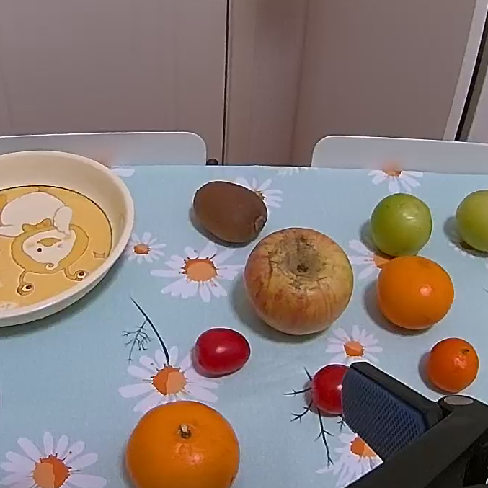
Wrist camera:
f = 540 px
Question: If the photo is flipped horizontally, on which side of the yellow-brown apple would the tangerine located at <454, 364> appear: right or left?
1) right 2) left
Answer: 2)

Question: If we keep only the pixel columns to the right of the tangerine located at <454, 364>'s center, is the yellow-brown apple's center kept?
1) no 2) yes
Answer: 1)

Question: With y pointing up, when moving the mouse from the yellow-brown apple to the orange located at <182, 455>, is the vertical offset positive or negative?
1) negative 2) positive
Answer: 1)

